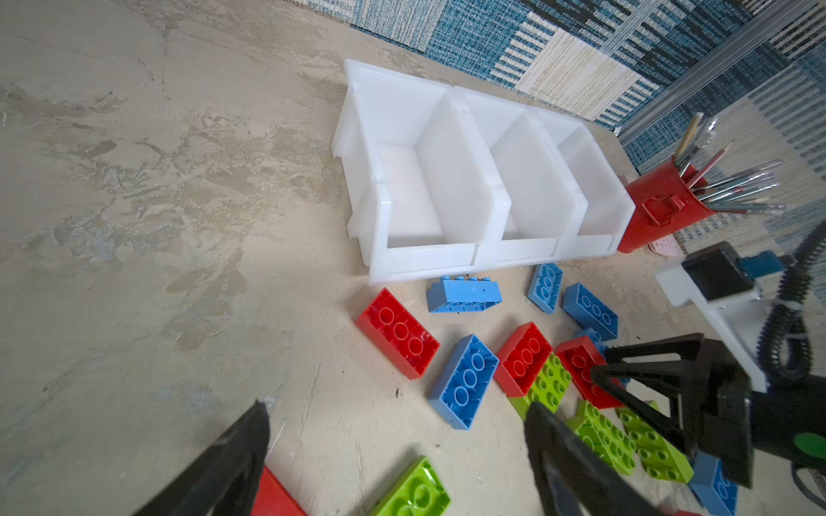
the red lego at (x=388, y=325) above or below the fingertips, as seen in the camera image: above
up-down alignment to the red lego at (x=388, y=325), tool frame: down: 6 centimeters
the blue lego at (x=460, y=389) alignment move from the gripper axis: right: 5 centimeters; down: 11 centimeters
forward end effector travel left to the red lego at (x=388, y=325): 12 centimeters
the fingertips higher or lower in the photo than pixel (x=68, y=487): higher
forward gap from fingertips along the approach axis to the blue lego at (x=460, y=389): 10 centimeters
